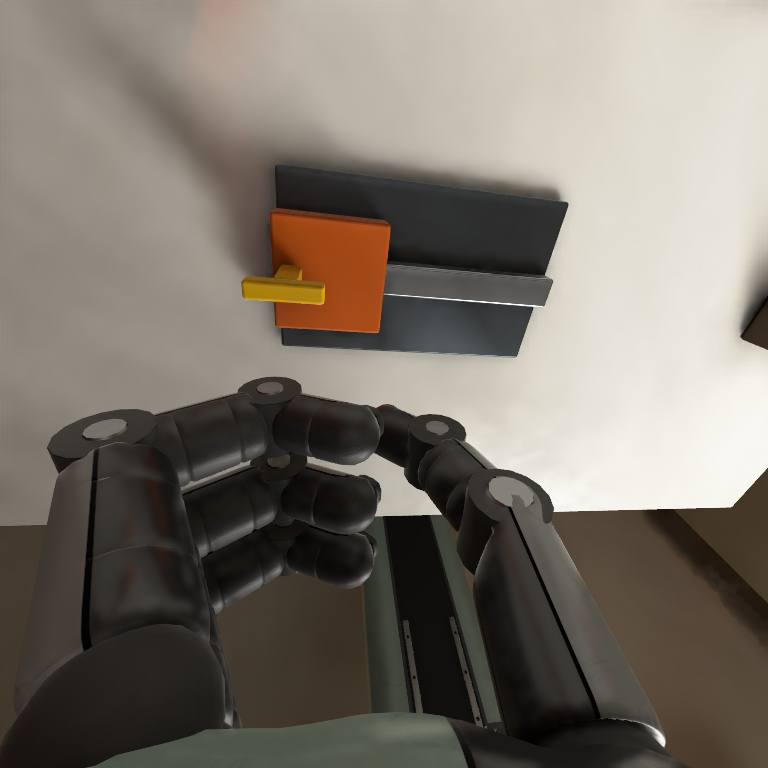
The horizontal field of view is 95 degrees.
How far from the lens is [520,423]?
0.320 meters

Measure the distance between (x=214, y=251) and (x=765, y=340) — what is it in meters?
0.417

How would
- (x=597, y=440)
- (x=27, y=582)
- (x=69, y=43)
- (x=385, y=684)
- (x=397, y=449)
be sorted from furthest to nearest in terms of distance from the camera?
(x=27, y=582) → (x=385, y=684) → (x=597, y=440) → (x=69, y=43) → (x=397, y=449)

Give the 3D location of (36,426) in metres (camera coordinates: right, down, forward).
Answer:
(-0.263, 0.032, 0.263)

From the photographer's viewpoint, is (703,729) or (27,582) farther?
(703,729)

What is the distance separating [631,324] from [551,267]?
9.3 centimetres

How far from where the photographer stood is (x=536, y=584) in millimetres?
66

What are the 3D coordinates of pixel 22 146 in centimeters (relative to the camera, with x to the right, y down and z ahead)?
(-18.7, -12.3, 18.0)

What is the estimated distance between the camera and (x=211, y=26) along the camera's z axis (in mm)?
165

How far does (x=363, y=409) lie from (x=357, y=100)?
188mm

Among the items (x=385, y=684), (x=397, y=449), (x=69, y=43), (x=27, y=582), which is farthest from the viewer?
(x=27, y=582)

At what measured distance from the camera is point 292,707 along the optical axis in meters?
0.927

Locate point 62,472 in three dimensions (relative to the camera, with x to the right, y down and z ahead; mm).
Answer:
(-56, 15, 61)

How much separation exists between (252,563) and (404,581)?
726mm

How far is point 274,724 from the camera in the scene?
0.895 metres

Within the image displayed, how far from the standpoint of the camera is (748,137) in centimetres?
21.8

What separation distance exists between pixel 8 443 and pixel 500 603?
0.371 metres

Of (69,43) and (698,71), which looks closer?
(69,43)

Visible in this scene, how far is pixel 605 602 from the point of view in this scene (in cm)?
127.1

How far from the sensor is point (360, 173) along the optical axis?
20.4cm

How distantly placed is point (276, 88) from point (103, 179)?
0.107 m

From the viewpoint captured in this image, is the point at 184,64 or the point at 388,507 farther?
the point at 388,507

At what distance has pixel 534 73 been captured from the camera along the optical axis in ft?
0.621
